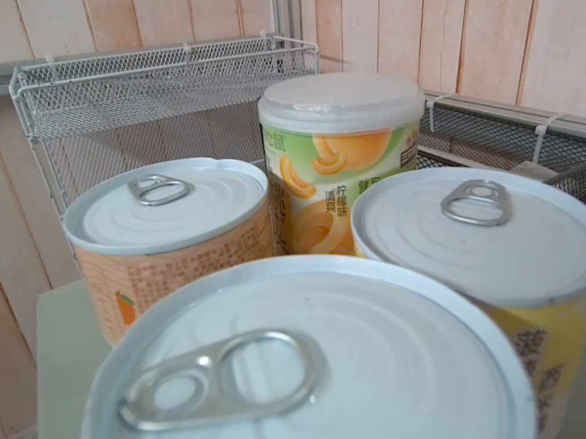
<question>Give an estimate of the overall length of the silver pull-tab lid @ (215,404).</question>
<answer>3.8 centimeters.</answer>
<question>What width must the gripper clear to close on the silver pull-tab lid @ (215,404)?</question>
<answer>1.6 centimeters.</answer>
<question>From the camera's point of view, which is nearer: the yellow can @ (507,239) or the silver pull-tab lid @ (215,404)?</question>
<answer>The silver pull-tab lid.</answer>
